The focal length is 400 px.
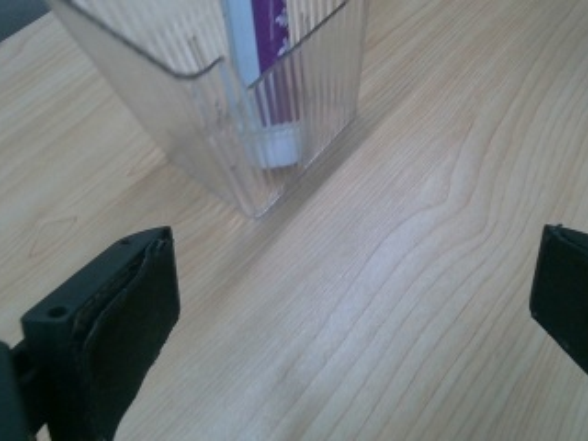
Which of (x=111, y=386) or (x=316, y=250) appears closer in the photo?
(x=111, y=386)

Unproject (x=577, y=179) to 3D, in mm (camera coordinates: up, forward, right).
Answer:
(23, 211, 156)

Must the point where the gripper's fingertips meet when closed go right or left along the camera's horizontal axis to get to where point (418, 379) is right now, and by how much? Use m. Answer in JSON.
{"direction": "right", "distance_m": 0.041}

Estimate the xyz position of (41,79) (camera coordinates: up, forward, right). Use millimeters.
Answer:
(103, 297, -184)

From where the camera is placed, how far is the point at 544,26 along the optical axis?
0.267 metres

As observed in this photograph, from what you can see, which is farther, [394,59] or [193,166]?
[394,59]

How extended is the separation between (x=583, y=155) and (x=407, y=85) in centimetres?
11.1

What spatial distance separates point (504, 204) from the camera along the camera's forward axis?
0.684 feet

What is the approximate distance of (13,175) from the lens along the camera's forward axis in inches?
10.11

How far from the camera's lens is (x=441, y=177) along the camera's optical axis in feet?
0.724

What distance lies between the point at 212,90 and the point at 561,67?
0.777ft

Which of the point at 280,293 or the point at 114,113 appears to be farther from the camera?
the point at 114,113

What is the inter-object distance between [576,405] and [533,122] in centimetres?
15.5

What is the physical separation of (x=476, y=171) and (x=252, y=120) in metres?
0.133

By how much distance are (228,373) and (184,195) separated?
10.4 centimetres

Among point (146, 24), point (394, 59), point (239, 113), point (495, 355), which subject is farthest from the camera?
point (394, 59)

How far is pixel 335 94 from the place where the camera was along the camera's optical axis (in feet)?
0.687

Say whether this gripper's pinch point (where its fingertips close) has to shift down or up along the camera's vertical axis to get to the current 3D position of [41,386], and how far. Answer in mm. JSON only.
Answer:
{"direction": "down", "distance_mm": 18}

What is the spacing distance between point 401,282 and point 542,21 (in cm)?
22.2

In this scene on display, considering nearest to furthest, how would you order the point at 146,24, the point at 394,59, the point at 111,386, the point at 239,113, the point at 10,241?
1. the point at 111,386
2. the point at 239,113
3. the point at 146,24
4. the point at 10,241
5. the point at 394,59

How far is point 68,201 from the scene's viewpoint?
0.243 m

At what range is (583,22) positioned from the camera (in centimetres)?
26.5

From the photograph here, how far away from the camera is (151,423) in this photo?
18.0 cm

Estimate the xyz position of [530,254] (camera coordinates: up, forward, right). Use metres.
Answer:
(-0.017, 0.195, 0.119)

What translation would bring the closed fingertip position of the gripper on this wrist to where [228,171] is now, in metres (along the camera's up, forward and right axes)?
(0.029, 0.063, -0.043)

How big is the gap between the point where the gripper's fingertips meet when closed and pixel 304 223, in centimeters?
10.5

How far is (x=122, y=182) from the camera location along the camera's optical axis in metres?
0.245
